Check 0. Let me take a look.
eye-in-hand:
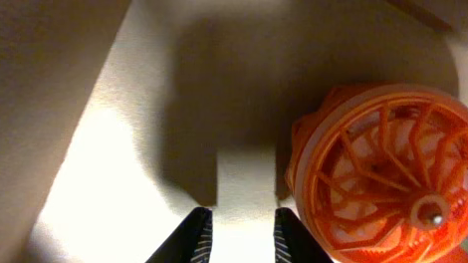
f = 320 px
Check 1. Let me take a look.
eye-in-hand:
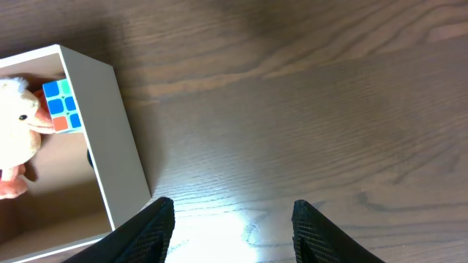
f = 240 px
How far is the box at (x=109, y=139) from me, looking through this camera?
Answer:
Close to 9.9 inches.
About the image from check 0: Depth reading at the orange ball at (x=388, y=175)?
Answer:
The depth is 3.3 inches.
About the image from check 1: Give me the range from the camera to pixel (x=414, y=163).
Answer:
12.6 inches or so.
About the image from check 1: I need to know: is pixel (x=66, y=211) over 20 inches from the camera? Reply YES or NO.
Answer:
NO
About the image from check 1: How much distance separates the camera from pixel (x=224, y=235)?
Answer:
12.8 inches from the camera.
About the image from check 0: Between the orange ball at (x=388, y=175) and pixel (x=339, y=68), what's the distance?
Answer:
It's about 1.3 inches.
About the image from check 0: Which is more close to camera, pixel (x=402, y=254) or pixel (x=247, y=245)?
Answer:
Pixel (x=402, y=254) is nearer the lens.
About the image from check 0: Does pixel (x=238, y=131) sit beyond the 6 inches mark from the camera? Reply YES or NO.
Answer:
NO
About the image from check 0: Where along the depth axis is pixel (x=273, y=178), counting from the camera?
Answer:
The depth is 4.0 inches.
